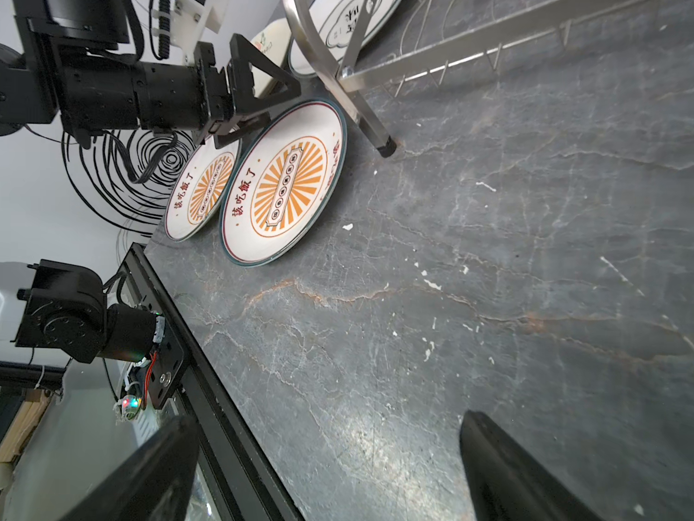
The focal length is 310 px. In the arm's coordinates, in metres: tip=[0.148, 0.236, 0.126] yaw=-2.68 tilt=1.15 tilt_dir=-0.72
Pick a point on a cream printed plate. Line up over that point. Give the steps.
Cream printed plate: at (286, 174)
Going straight down, the gripper lands at: (460, 435)
Gap right in the picture ~ -0.148 m
Gap up in the picture ~ 0.264 m
Picture right, in the arm's axes = (cos(yaw), sin(yaw)) = (cos(-2.68), sin(-2.68)) = (-0.895, -0.445)
Picture up, in the arm's axes = (-sin(yaw), cos(yaw)) = (0.445, -0.895)
Move = gap right * picture right + gap up * picture up = -0.148 * (-0.895, -0.445) + 0.264 * (0.445, -0.895) = (0.250, -0.170) m
Goal = tip + move = (0.148, 0.236) + (0.250, -0.170) = (0.398, 0.066) m
Distance to move = sqrt(0.250**2 + (-0.170)**2) = 0.302 m
Lined up before moving (within 0.02 m)? 0.302 >= 0.02, so no
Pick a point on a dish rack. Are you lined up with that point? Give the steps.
Dish rack: at (549, 18)
Going straight down, the gripper lands at: (460, 435)
Gap right in the picture ~ 0.103 m
Gap up in the picture ~ 0.152 m
Picture right, in the arm's axes = (cos(yaw), sin(yaw)) = (cos(-2.68), sin(-2.68)) = (-0.895, -0.445)
Picture up, in the arm's axes = (-sin(yaw), cos(yaw)) = (0.445, -0.895)
Move = gap right * picture right + gap up * picture up = 0.103 * (-0.895, -0.445) + 0.152 * (0.445, -0.895) = (-0.025, -0.182) m
Goal = tip + move = (0.148, 0.236) + (-0.025, -0.182) = (0.123, 0.054) m
Distance to move = sqrt((-0.025)**2 + (-0.182)**2) = 0.184 m
Lined up (within 0.02 m)? 0.184 >= 0.02, so no
